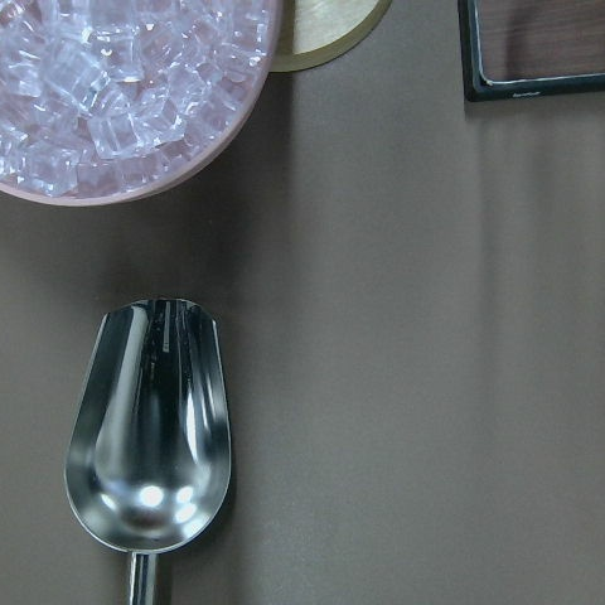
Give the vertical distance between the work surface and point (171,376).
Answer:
0.7 in
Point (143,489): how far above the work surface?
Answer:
1.1 in
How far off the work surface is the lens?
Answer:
14.6 in
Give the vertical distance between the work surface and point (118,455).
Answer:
1.2 in
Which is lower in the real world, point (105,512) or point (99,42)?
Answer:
point (105,512)
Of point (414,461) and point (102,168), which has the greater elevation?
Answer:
point (102,168)
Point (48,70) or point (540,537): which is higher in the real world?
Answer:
point (48,70)
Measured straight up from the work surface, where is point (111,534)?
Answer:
1.8 in
